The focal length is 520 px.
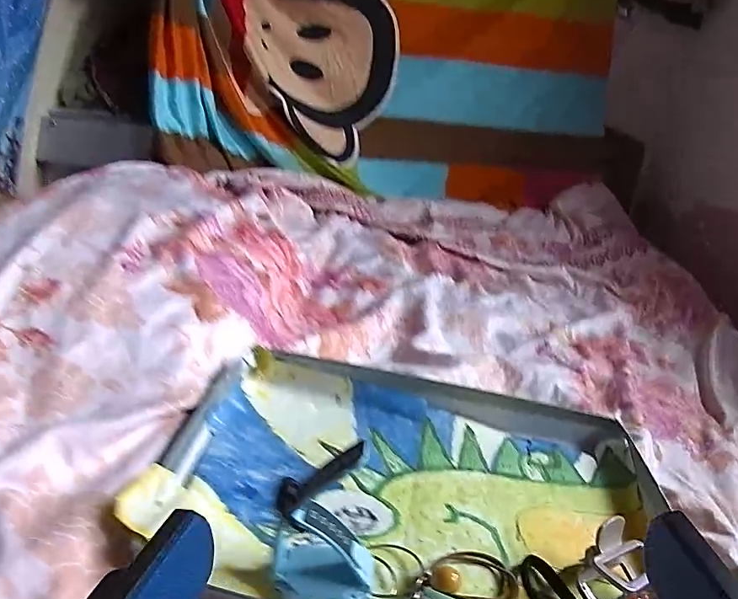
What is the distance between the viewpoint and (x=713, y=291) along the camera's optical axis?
1259 millimetres

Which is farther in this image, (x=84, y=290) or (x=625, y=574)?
(x=84, y=290)

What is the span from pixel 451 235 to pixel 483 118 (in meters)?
0.543

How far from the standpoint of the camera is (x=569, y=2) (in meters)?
1.468

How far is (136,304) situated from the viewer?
1.428 feet

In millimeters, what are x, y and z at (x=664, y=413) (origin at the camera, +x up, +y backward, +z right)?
(-150, -625, 409)

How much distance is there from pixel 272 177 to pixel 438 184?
1.987ft

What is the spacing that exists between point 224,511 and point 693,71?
6.705 ft

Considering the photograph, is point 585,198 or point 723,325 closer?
point 723,325

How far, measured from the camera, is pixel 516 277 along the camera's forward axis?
3.657 feet

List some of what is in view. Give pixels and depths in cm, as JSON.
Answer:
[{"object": "floral bedspread", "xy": [17, 371], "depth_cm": 33.4}]

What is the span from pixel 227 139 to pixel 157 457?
115.0 centimetres

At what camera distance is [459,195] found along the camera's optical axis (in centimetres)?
164.3

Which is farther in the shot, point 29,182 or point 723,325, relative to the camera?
point 29,182

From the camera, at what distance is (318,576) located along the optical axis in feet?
0.828

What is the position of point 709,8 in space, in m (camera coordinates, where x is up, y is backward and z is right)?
(1.177, -1.431, 1.225)

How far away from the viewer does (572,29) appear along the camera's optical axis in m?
1.494

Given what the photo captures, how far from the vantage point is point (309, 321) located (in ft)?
2.136
